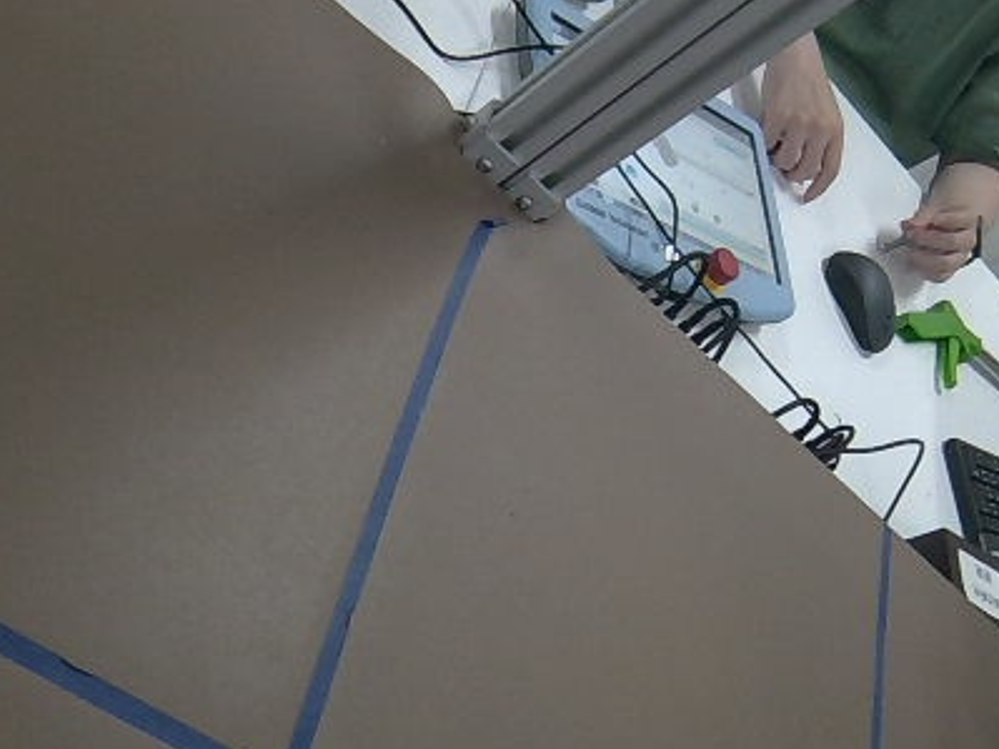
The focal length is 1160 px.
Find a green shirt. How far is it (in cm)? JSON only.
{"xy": [957, 51], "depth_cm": 138.6}
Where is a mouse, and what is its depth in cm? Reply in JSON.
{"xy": [862, 289], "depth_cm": 115.0}
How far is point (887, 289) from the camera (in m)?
1.168
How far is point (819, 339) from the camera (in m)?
1.112
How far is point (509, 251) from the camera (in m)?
0.664
